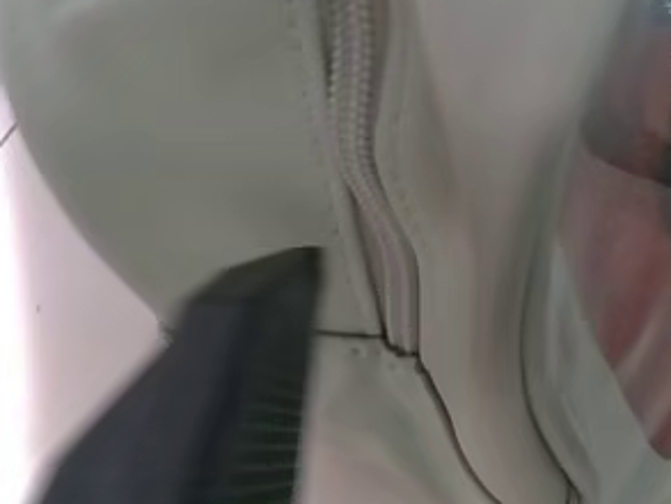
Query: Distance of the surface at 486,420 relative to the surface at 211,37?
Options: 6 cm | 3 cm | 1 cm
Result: 6 cm
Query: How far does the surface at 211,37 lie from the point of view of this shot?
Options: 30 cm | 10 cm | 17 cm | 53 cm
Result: 10 cm
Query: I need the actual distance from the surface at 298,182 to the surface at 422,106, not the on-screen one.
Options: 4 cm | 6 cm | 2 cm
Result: 2 cm
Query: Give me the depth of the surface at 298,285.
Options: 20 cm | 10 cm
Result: 10 cm
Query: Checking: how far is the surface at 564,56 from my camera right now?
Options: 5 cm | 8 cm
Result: 8 cm
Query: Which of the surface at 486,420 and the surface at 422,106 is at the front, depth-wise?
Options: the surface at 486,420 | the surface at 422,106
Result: the surface at 422,106
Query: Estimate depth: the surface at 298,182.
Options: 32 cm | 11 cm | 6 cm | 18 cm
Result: 11 cm
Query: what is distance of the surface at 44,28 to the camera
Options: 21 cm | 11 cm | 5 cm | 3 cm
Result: 11 cm
